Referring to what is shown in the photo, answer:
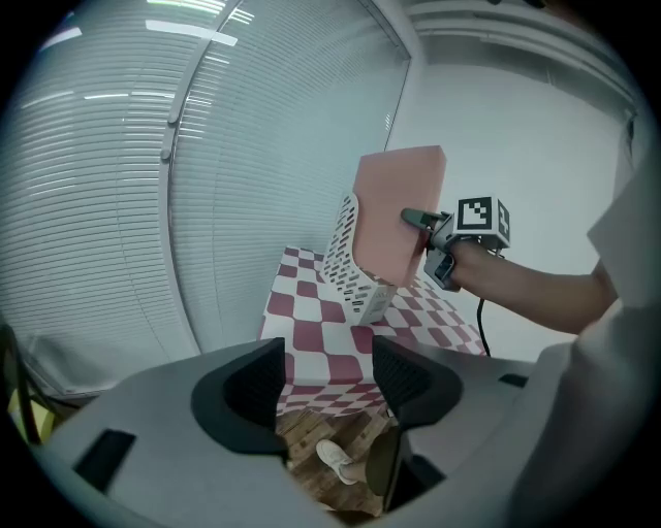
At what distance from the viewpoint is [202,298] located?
574mm

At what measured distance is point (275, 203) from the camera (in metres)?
0.631

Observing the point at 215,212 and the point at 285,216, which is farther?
the point at 285,216

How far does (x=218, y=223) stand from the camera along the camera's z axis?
505 mm

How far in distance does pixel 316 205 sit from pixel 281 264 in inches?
15.60

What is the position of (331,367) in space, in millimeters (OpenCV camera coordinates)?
(-1, 195, 259)

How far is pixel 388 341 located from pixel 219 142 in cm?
67.0

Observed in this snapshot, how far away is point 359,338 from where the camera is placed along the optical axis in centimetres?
34.4

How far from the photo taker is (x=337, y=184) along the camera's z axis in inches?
31.75

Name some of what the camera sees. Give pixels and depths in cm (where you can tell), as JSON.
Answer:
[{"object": "folder", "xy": [396, 210], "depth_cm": 33.3}, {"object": "white shoe", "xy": [334, 457]}, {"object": "white perforated file holder", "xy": [346, 263], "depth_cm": 43.9}]

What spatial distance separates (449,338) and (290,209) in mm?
819

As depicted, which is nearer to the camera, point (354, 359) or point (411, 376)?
point (411, 376)

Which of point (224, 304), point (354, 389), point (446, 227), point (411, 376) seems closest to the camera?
point (411, 376)

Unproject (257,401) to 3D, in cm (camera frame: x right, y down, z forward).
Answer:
(-3.6, 6.8, 5.7)

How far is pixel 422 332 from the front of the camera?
0.416 metres

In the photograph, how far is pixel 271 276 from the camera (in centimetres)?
79.7

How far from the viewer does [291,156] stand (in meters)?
0.570

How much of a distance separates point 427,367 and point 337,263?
16.96 inches
